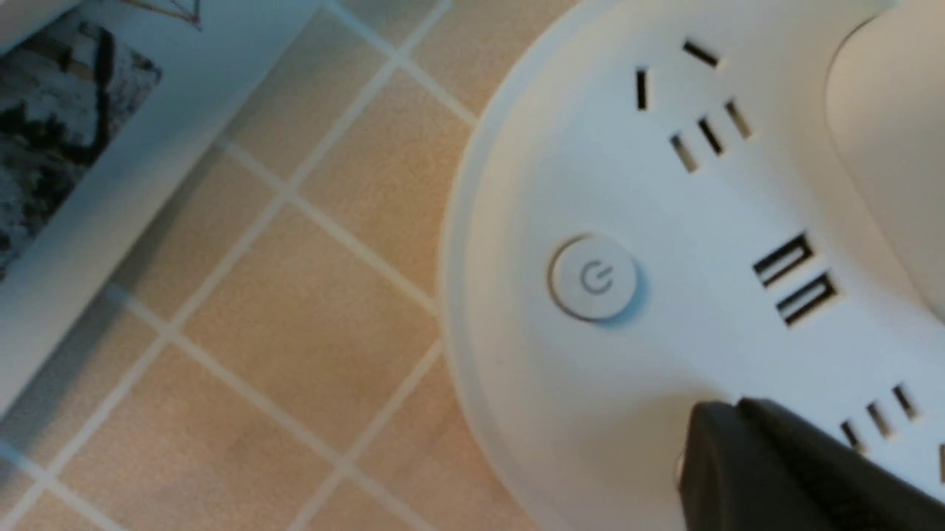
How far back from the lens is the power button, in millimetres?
113 millimeters
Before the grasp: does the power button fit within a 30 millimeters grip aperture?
Yes
